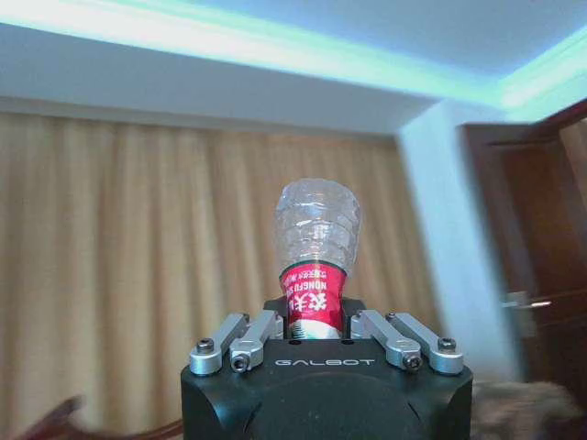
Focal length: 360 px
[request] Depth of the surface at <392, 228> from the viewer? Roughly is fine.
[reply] ~2.3 metres
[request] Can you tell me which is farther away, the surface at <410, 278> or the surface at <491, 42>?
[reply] The surface at <410, 278>
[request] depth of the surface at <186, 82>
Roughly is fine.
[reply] ~1.5 metres
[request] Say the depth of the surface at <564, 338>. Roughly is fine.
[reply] ~1.7 metres
